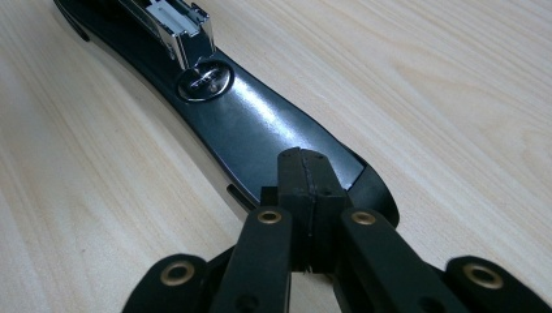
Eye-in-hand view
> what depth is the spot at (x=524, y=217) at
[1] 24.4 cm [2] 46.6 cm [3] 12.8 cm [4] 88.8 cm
[3] 12.8 cm
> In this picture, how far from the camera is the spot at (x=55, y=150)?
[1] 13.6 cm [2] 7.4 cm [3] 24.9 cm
[1] 13.6 cm
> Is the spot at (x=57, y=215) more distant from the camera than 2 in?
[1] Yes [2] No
[1] Yes
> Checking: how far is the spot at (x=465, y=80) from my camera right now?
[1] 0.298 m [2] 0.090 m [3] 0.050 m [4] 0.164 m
[4] 0.164 m
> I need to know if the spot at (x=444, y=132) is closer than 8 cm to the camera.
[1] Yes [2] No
[2] No
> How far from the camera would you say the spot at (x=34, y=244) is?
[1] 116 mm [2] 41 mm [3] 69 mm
[1] 116 mm
